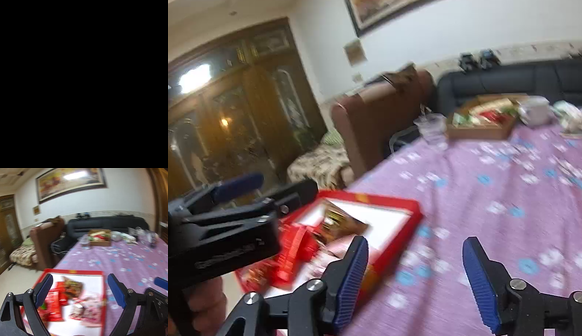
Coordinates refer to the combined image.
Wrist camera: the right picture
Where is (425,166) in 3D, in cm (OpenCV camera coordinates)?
(10.8, -0.3, 47.7)

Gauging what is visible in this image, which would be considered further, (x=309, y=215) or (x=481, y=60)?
(x=481, y=60)

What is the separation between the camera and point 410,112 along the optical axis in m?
1.710

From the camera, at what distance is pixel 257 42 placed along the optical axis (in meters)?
2.635

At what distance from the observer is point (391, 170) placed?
52.0 centimetres

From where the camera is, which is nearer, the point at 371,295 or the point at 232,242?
the point at 232,242

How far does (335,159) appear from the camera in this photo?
2169 mm

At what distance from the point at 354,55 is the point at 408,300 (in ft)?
8.921

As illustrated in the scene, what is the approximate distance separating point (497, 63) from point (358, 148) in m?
1.219

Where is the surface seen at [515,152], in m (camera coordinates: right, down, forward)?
(0.279, -0.036, 0.389)

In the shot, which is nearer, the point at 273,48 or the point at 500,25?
the point at 500,25

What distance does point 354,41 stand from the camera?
92.51 inches

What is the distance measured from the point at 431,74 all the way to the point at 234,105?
2.511 meters

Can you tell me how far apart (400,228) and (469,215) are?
0.338ft

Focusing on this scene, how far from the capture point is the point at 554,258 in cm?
16.8

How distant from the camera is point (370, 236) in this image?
0.326 meters

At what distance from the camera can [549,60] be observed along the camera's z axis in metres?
1.062
